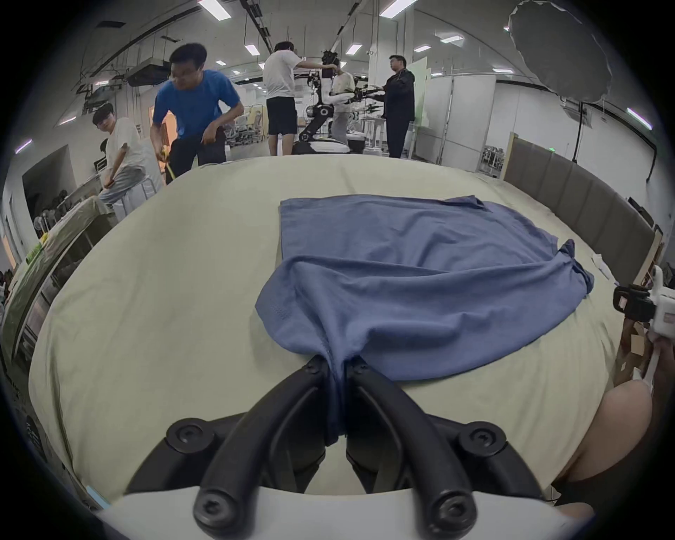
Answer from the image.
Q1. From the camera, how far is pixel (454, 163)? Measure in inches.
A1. 103.6 in

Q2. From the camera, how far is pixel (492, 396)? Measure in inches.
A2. 4.7 in

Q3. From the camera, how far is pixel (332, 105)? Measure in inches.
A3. 67.2 in

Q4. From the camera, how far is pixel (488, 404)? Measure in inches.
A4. 4.5 in

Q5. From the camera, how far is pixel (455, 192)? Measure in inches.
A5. 20.3 in

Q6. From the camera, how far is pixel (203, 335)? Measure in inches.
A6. 6.0 in

